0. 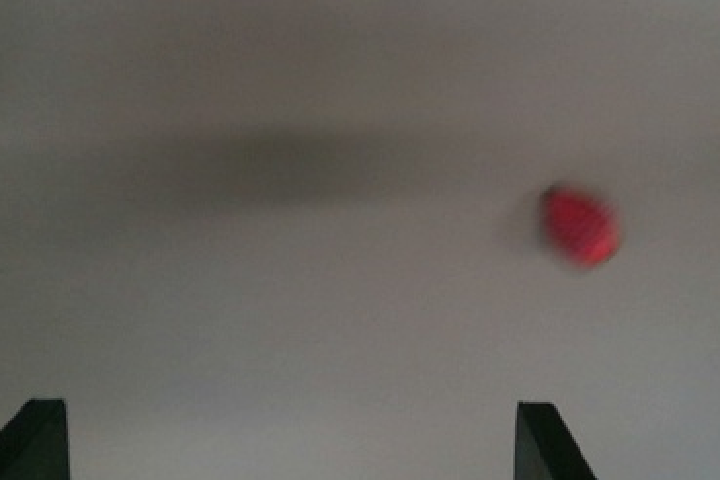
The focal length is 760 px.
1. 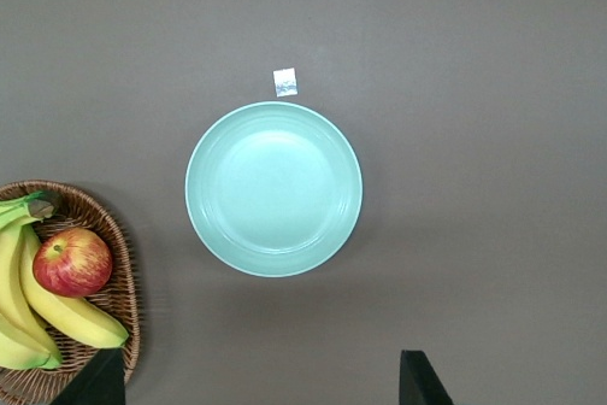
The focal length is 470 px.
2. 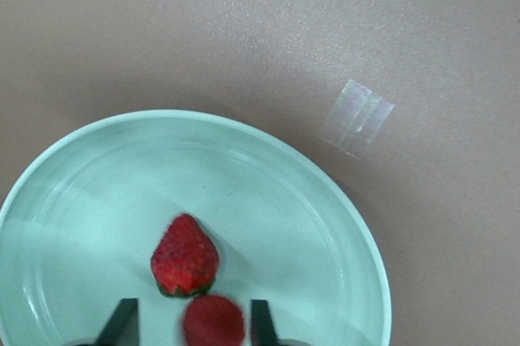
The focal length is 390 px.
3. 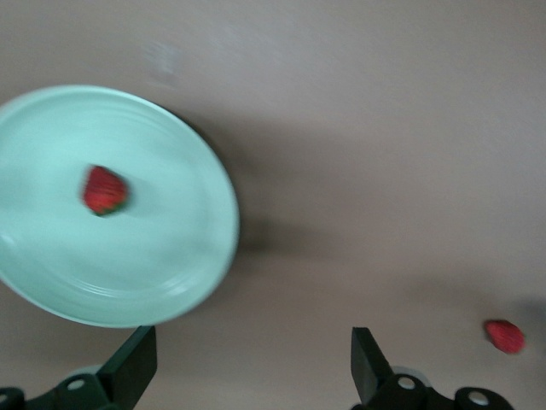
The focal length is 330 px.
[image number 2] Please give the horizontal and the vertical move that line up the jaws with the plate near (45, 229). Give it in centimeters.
left: 8.0 cm, then up: 3.0 cm
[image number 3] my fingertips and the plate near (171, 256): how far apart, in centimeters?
15.3 cm
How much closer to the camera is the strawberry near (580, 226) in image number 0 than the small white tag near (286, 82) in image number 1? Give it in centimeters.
19.9 cm
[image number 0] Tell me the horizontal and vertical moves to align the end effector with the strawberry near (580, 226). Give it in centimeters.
right: 11.7 cm, then up: 0.4 cm
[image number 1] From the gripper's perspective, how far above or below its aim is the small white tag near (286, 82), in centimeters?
up: 14.5 cm
